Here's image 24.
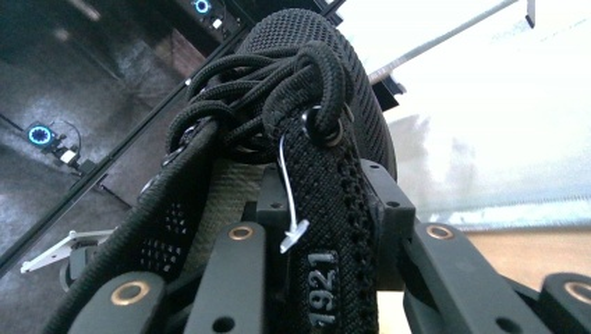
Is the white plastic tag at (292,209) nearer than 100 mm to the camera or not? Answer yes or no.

Yes

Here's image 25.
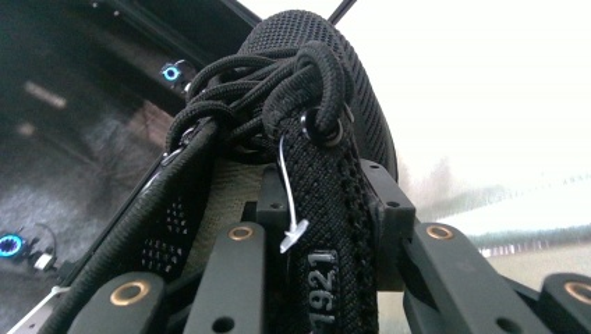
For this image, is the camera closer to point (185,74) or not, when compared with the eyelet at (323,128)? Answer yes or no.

No

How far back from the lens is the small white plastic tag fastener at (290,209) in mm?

80 mm

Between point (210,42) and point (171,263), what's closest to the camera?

Point (171,263)

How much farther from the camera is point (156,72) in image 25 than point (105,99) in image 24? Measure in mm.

193 mm

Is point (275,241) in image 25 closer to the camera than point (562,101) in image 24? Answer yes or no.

Yes

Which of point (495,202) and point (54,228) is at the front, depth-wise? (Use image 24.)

Point (495,202)

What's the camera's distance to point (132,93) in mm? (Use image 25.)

1288 mm

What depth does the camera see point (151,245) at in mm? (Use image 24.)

83 mm

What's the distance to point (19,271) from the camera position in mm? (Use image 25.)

930 mm

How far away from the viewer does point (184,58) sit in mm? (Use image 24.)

1353 mm

